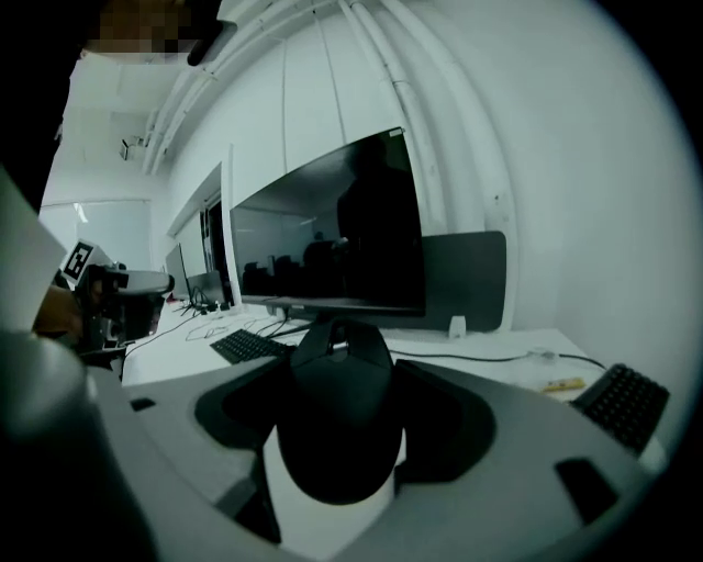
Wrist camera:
> The surface at (212, 327) is how far from the surface at (244, 333) (inches)? No need to be exact.
11
> So how far is the surface at (431, 335) from the surface at (350, 182) (inches)? No need to be exact.
16
> Tell me the distance from the viewpoint to the surface at (350, 182). Give it in inches. No need to be exact.
12
> Estimate the distance between the camera and the surface at (212, 327). Give it in inches. No need to be exact.
24
